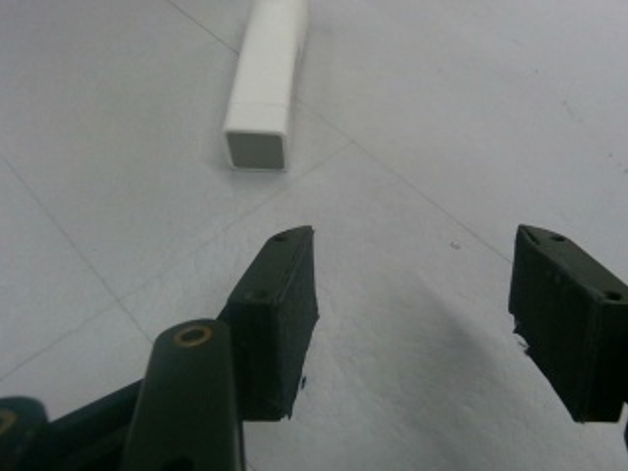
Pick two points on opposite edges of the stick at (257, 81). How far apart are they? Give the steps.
Real span ≈ 2.0 cm
Opposite edges: (233, 77), (293, 87)
Span in pixels = sqrt((293 - 233)^2 + (87 - 77)^2) = 61 px
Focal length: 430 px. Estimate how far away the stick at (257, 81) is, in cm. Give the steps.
Depth = focal length * real span / span in pixels = 430 * 2.0 / 61 = 14.1 cm
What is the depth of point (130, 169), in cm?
14.2
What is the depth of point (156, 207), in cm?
13.5
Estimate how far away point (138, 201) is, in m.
0.136
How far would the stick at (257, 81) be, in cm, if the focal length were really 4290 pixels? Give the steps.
Depth = focal length * real span / span in pixels = 4290 * 2.0 / 61 = 140.7 cm
